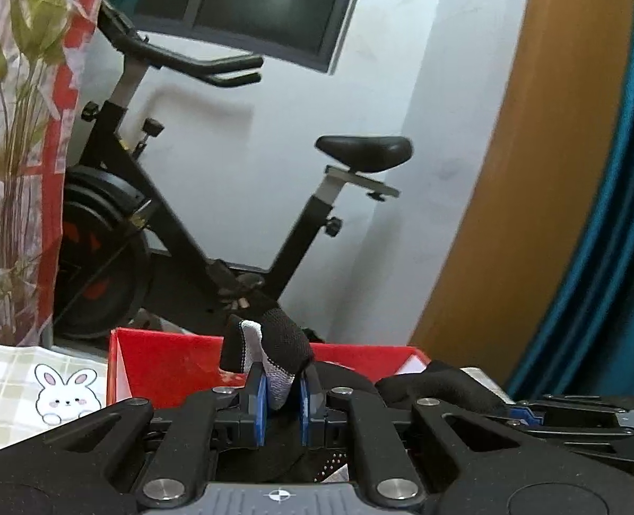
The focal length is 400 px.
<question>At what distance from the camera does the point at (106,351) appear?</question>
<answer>Roughly 107.6cm.</answer>
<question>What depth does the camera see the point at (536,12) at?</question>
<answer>Roughly 62.0cm.</answer>
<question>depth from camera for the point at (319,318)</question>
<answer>Roughly 146.4cm.</answer>
